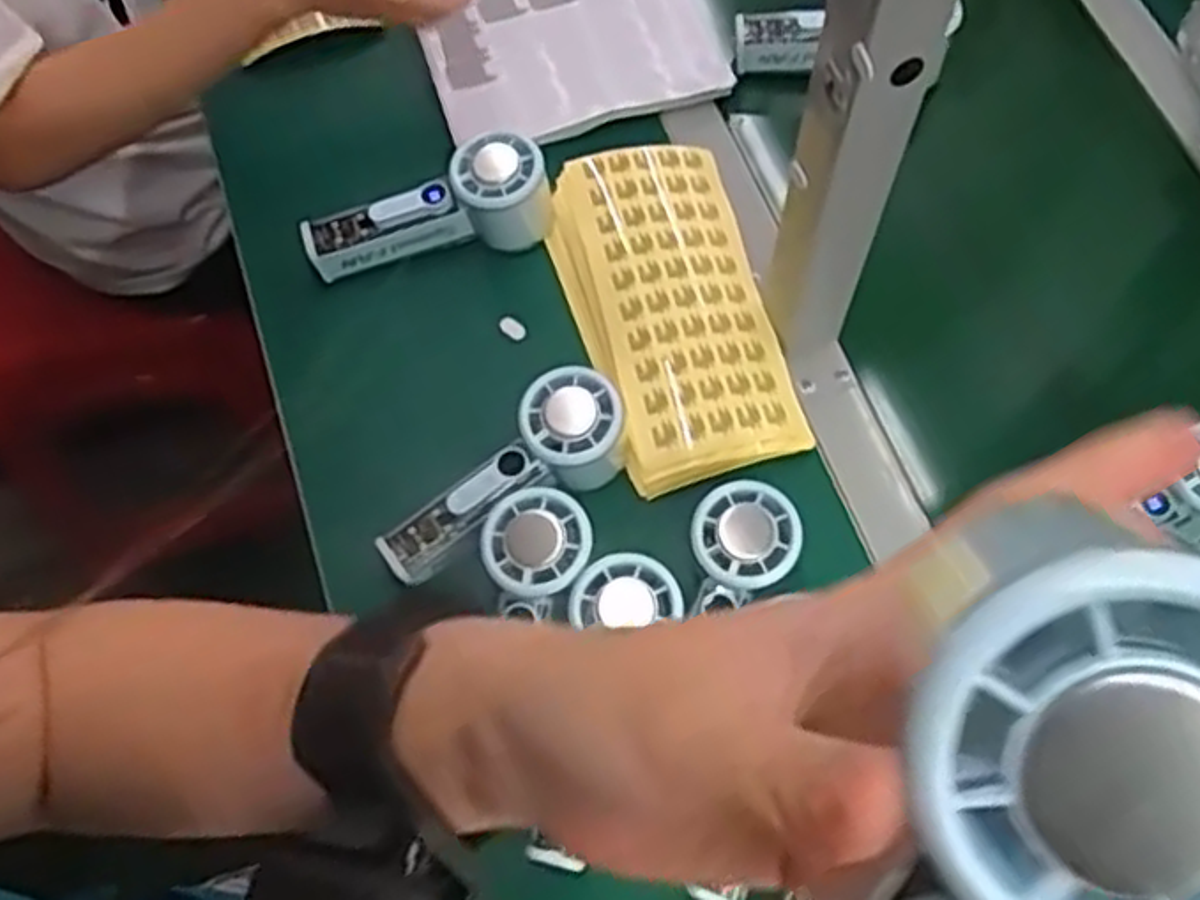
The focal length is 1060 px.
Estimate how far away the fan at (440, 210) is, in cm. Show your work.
Edges: (298, 226), (549, 184)
Real size ~ 15.7 cm
Size in the image = sqrt((549 - 298)**2 + (226 - 184)**2) = 254 px
Depth = focal length * real size / size in the image = 1060 * 15.7 / 254 = 65.5 cm
